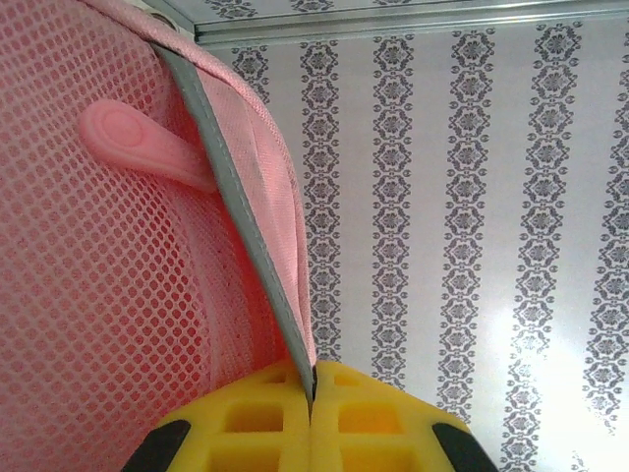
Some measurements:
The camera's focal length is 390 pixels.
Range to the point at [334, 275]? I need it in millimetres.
788 millimetres
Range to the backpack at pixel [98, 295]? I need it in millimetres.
77 millimetres
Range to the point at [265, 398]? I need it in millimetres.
72 millimetres
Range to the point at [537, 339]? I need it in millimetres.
742 millimetres
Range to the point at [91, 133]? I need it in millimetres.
74 millimetres
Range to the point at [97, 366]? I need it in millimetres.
77 millimetres
